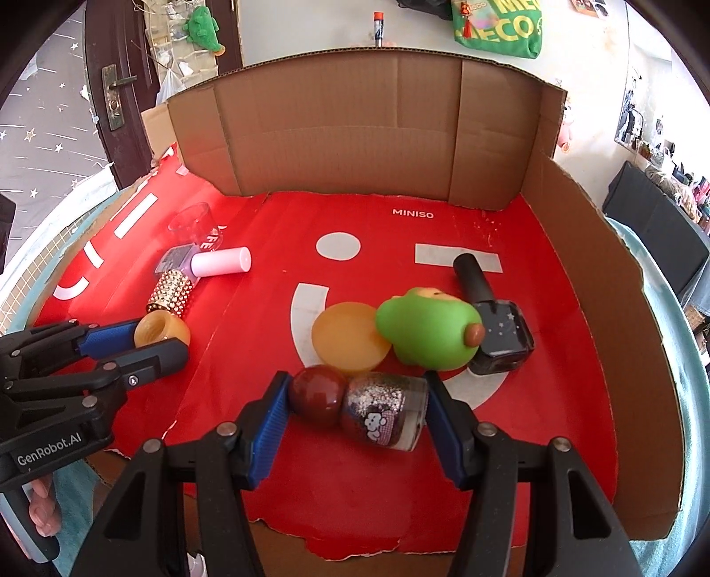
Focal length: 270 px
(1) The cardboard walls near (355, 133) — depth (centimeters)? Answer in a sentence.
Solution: The cardboard walls near (355, 133) sit about 19.4 cm away.
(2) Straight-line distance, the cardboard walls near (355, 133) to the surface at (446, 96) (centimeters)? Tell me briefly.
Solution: ~8.3 cm
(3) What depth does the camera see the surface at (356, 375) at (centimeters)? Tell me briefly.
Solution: About 11.6 cm.
